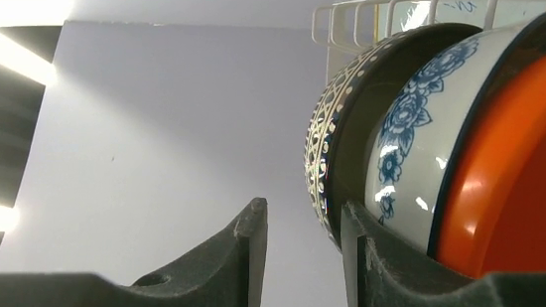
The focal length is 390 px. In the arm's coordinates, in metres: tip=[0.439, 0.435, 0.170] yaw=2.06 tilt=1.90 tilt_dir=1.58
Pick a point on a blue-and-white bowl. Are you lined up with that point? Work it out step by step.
Blue-and-white bowl: at (410, 155)
Spot straight below the gripper: (320, 209)
Gap right in the picture: about -0.015 m, after correcting for the viewing angle (in raw pixels, the point is right of the landing spot)
Gap up in the picture: about -0.034 m, after correcting for the viewing angle (in raw pixels, the point is above the landing spot)
Picture right, in the arm's axes = (cos(yaw), sin(yaw)) = (cos(2.06), sin(2.06)) = (-0.470, 0.883)
Picture up, in the arm's axes = (-sin(yaw), cos(yaw)) = (-0.883, -0.470)
Move = gap right * picture right + gap up * picture up = -0.015 * (-0.470, 0.883) + (-0.034) * (-0.883, -0.470) = (0.037, 0.003) m
Target = tip + move = (0.439, 0.435) + (0.037, 0.003) = (0.476, 0.438) m
Length of the move = sqrt(0.037^2 + 0.003^2) = 0.037 m
Lined up (within 0.02 m)? 0.037 >= 0.02, so no
